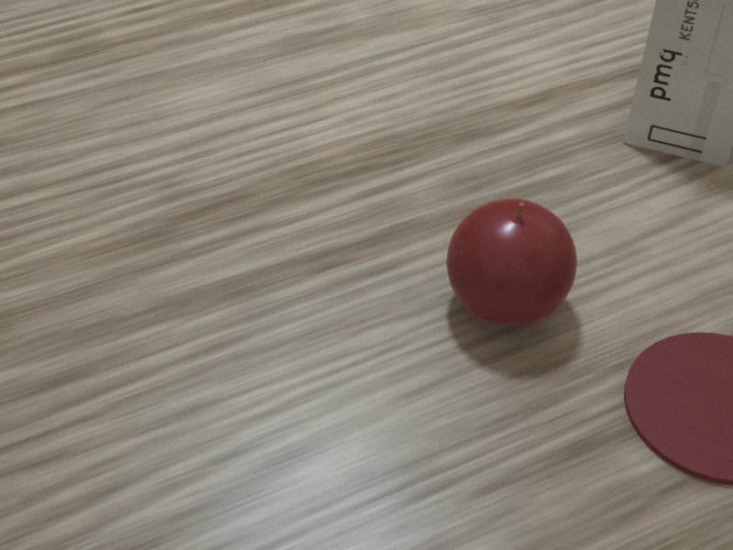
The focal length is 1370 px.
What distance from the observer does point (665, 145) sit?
0.880 m

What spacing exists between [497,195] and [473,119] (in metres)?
0.075

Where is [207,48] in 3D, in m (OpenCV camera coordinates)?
(-0.109, -0.156, 0.940)

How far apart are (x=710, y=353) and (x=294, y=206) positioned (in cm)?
25.9

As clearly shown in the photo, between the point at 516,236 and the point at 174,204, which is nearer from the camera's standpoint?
the point at 516,236

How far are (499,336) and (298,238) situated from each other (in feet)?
0.446

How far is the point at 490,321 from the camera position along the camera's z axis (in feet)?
2.459

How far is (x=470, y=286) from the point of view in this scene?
0.735 m

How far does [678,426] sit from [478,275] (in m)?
0.131

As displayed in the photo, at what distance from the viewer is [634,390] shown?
73.4 cm

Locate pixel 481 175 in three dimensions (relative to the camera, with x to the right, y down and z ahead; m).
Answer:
(0.072, -0.062, 0.860)

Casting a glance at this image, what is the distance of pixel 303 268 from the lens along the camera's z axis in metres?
0.793

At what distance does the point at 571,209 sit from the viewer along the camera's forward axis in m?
0.841

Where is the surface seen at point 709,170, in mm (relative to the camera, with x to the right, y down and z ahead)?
(219, -66, 874)

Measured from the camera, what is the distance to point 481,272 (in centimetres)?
72.8

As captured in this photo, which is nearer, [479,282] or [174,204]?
[479,282]

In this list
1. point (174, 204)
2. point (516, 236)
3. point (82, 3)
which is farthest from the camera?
point (82, 3)

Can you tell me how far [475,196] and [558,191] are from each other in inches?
2.07

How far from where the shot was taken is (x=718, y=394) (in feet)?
2.411

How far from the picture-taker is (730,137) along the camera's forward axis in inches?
33.88

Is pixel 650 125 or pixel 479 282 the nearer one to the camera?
pixel 479 282

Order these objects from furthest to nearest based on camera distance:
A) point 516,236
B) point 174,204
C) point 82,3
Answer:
point 82,3, point 174,204, point 516,236

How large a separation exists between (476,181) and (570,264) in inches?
5.33
